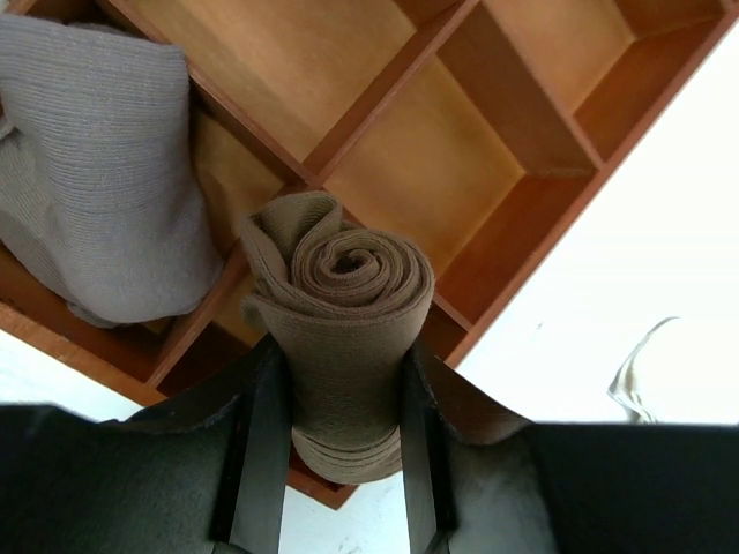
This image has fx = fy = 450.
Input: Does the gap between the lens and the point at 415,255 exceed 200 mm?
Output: no
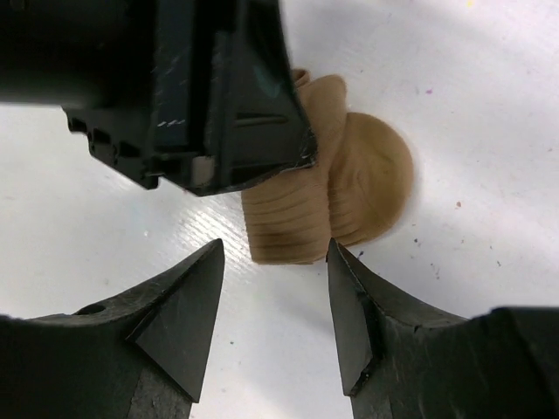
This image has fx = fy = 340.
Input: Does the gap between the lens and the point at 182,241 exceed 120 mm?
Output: yes
